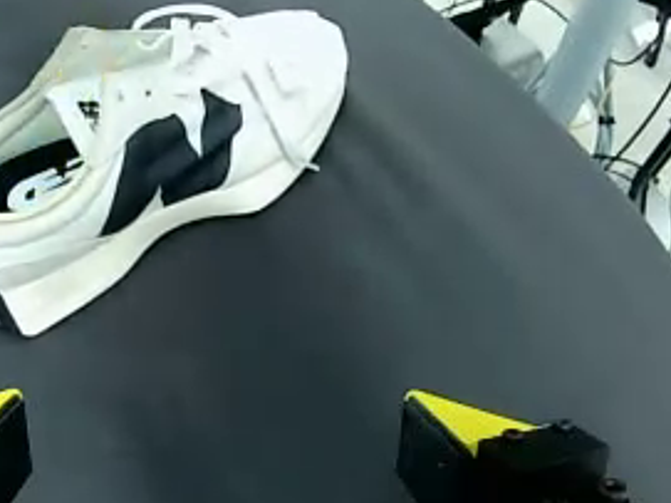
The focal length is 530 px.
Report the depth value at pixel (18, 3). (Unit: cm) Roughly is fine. 40 centimeters.
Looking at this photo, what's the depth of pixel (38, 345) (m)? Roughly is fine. 0.26 meters.
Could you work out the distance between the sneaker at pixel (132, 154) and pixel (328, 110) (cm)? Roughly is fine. 13 centimeters.
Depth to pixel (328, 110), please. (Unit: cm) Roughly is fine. 32 centimeters.
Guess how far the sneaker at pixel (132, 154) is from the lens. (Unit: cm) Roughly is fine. 23 centimeters.
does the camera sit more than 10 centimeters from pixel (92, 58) Yes.
